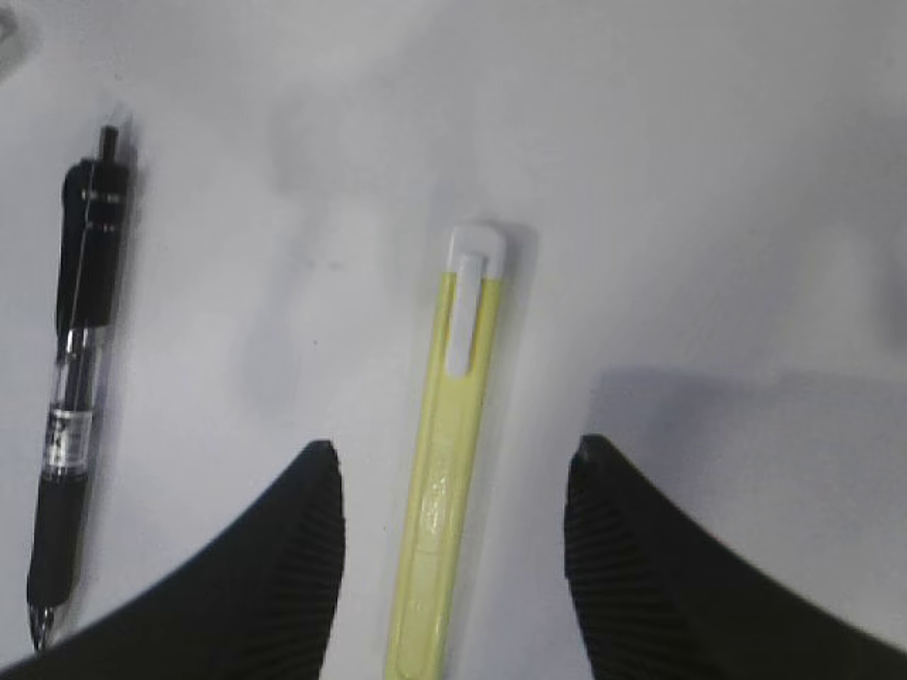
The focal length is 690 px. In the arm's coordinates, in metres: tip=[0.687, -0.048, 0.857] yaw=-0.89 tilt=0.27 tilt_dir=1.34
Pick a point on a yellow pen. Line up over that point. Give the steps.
Yellow pen: at (471, 282)
Spot straight below the gripper: (481, 369)
Gap right in the picture ≈ -0.002 m
Gap up in the picture ≈ 0.021 m
Picture right, in the arm's axes = (cos(yaw), sin(yaw)) = (cos(-0.89), sin(-0.89)) = (0.629, -0.777)
Picture up, in the arm's axes = (-sin(yaw), cos(yaw)) = (0.777, 0.629)
Move = gap right * picture right + gap up * picture up = -0.002 * (0.629, -0.777) + 0.021 * (0.777, 0.629) = (0.015, 0.015) m
Goal = tip + move = (0.687, -0.048) + (0.015, 0.015) = (0.702, -0.033) m
Length of the move = sqrt(0.015^2 + 0.015^2) = 0.021 m
Already lined up (within 0.02 m)? 0.021 >= 0.02, so no
